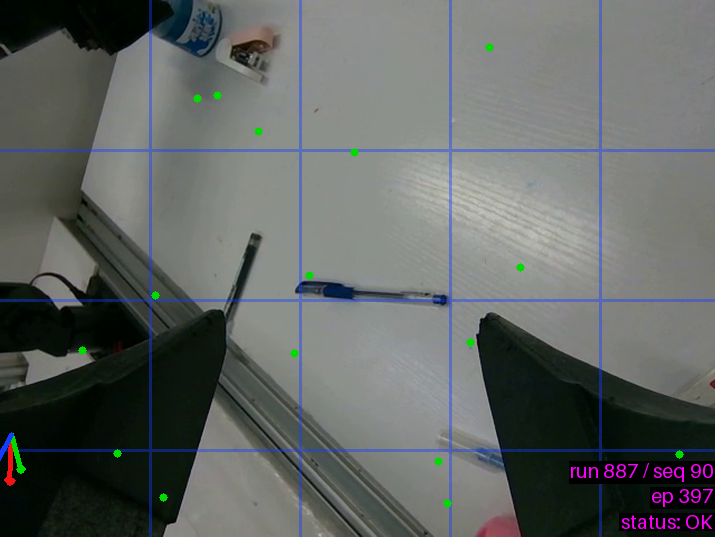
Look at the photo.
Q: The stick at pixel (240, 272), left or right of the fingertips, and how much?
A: Left: 12.7 centimeters.
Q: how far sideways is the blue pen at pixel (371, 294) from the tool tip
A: Right: 0.8 centimeters.
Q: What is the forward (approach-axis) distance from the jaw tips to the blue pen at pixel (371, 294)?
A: 13.2 centimeters.
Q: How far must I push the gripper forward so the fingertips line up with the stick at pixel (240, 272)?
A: 20.5 centimeters.
